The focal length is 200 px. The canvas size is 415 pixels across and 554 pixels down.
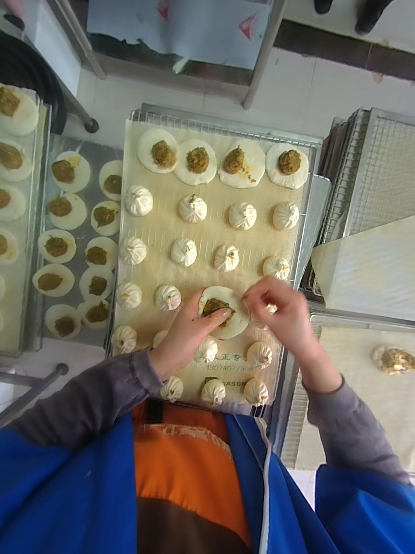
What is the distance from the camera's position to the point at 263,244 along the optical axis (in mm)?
455

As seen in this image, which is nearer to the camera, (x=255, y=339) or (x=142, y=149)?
(x=142, y=149)

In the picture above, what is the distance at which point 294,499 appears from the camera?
9.47 inches

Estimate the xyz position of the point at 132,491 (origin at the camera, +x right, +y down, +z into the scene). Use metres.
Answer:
(-0.077, 0.220, 0.208)

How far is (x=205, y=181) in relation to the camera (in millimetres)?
425

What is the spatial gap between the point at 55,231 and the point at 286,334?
56.3 centimetres

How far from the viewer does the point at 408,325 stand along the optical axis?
0.494 m

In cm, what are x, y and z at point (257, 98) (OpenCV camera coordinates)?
(30.9, -110.6, 126.0)

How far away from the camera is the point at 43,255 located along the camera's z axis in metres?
0.500

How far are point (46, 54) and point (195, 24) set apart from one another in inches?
27.73

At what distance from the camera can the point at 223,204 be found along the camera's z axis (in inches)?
17.34

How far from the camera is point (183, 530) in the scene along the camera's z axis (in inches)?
7.43

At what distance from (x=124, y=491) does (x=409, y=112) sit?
228.7 centimetres

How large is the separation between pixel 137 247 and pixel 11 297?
35.7cm

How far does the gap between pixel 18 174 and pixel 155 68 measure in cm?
104.3

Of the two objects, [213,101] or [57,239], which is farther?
[213,101]

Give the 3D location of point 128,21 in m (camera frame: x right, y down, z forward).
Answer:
(-0.372, -1.202, 0.958)

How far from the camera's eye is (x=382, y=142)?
419 mm

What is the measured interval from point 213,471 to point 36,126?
71.4 centimetres

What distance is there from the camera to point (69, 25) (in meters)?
0.870

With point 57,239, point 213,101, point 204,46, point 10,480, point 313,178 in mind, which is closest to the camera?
point 10,480

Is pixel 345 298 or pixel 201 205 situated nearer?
pixel 201 205

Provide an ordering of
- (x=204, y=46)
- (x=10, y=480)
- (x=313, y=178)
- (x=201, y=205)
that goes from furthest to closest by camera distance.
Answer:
(x=204, y=46), (x=313, y=178), (x=201, y=205), (x=10, y=480)
